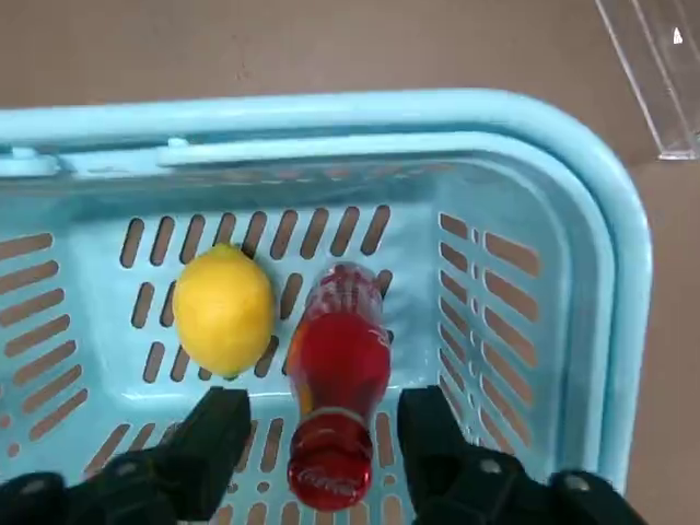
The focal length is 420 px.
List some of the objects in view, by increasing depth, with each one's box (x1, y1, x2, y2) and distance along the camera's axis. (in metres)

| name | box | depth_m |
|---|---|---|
| red bottle | [287, 264, 390, 511] | 0.178 |
| light blue plastic basket | [0, 91, 652, 524] | 0.179 |
| yellow lemon | [173, 244, 275, 377] | 0.257 |
| clear plastic container | [597, 0, 700, 160] | 0.272 |

